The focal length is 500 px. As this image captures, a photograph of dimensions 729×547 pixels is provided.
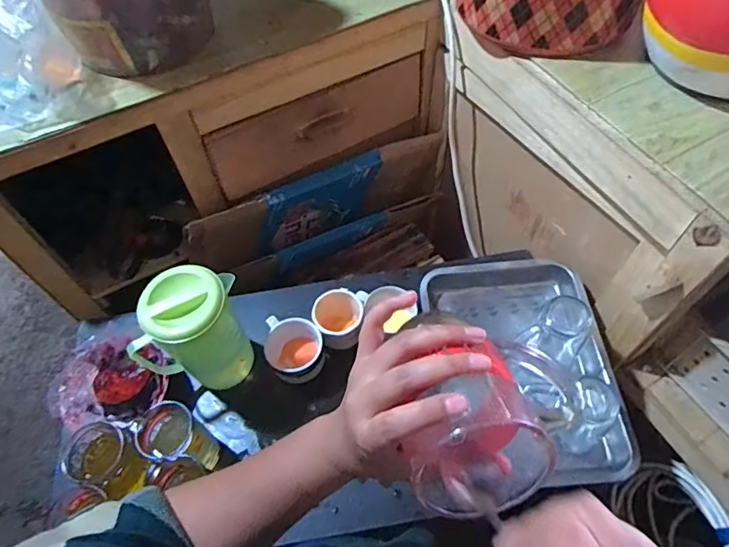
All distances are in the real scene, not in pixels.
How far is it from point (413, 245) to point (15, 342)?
5.213 ft

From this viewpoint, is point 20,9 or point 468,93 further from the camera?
point 468,93

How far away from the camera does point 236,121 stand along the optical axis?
80.8 centimetres

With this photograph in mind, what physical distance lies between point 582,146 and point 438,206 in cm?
50.0

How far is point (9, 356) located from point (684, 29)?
2149 millimetres

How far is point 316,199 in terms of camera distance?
38.93 inches

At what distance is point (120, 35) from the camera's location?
691 mm

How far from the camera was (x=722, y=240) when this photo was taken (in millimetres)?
556

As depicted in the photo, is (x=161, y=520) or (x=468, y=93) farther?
(x=468, y=93)

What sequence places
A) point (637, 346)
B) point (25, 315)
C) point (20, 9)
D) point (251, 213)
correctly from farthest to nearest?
1. point (25, 315)
2. point (251, 213)
3. point (637, 346)
4. point (20, 9)

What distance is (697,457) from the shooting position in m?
0.754

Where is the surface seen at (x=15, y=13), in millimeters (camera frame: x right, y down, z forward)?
(-454, -338, 656)

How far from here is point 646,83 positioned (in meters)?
0.680

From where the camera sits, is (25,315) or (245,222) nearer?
(245,222)

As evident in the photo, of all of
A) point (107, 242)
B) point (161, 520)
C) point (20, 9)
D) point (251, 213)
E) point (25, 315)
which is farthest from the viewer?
point (25, 315)

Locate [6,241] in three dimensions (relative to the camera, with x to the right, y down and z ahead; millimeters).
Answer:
(-580, -52, 817)

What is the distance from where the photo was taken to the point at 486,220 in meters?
1.052

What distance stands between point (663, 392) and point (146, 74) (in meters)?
0.930

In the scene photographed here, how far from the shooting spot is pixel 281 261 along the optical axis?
3.141ft

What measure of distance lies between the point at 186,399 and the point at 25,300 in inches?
59.81

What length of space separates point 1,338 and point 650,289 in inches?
83.15

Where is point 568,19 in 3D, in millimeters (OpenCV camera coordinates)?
(270, -337, 668)

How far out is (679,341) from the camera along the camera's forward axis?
77.1 cm
